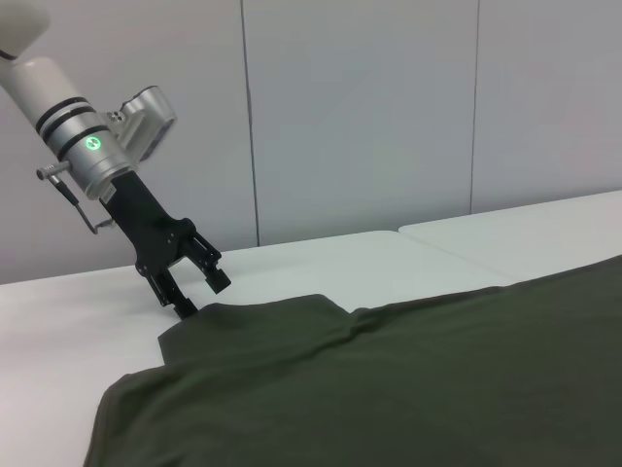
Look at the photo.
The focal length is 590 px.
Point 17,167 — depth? 0.767 m
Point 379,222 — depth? 0.973 m
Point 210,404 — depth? 0.431 m
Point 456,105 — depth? 0.968 m
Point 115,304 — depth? 0.651 m
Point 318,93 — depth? 0.882 m
